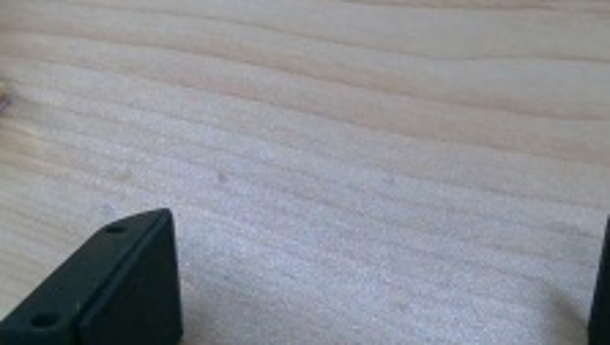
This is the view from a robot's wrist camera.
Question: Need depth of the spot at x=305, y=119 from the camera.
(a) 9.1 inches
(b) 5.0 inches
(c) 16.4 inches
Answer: b

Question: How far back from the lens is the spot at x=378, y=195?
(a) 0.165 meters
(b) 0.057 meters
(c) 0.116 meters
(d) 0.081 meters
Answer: c

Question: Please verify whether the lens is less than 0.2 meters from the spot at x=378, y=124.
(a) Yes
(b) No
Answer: a

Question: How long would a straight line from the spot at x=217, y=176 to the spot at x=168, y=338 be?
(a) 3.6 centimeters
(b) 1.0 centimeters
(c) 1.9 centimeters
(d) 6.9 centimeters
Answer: a

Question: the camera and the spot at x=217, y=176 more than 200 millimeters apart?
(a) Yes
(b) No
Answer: b

